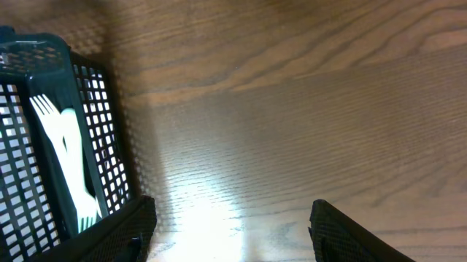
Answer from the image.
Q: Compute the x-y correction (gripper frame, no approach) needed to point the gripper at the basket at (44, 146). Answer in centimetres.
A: 23.6 centimetres left / 7.0 centimetres down
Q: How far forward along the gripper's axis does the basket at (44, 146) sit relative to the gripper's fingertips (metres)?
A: 0.185 metres
